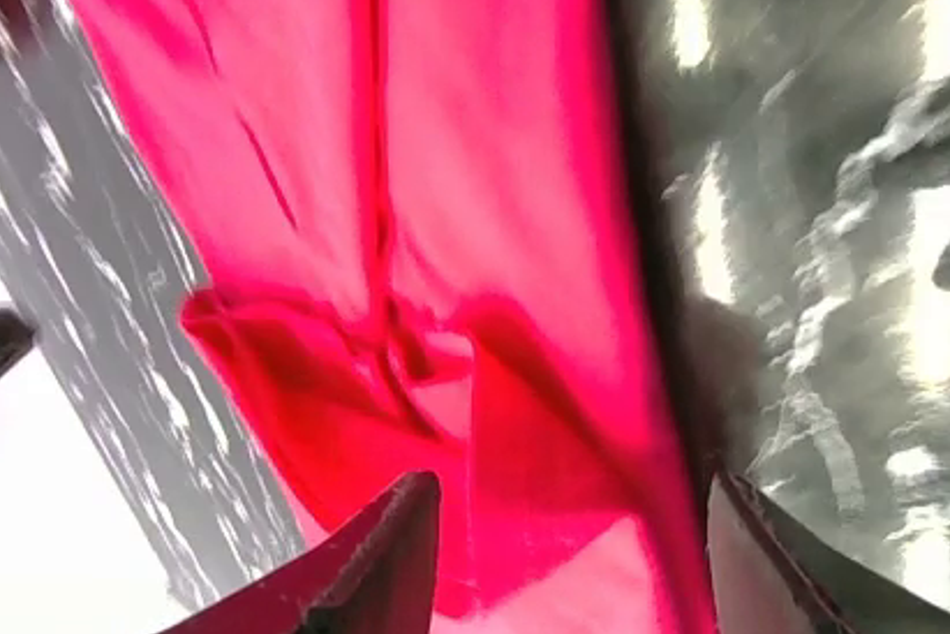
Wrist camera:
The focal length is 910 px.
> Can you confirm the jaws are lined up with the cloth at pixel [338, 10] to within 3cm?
No
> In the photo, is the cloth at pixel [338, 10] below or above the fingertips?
Above
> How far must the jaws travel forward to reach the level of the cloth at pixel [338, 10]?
10cm
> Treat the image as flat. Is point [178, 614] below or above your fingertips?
Below
